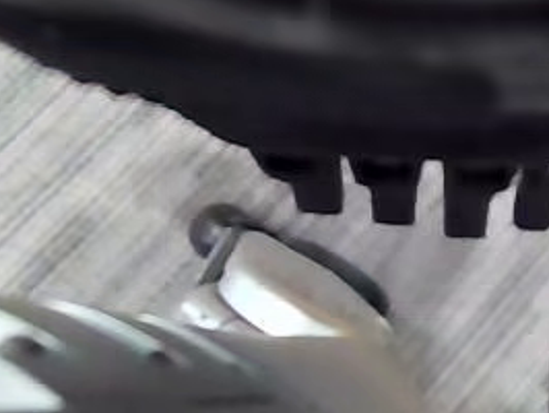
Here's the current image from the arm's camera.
Q: i need the depth for the spot at pixel (79, 395)
Answer in cm. Round it. Leave out the unit.
A: 8
Q: Is the spot at pixel (488, 345) nearer than 23 cm to the camera or not? Return a boolean.
A: False
Q: Determine whether the spot at pixel (50, 221) is positioned farther from the camera than the spot at pixel (395, 60). Return a boolean.
A: True
Q: Is the spot at pixel (1, 259) in front of the spot at pixel (9, 343), as seen from the camera? Return a boolean.
A: False
Q: For this image, determine the depth of the spot at pixel (31, 319). Answer in cm. Round it. Leave out the unit.
A: 11
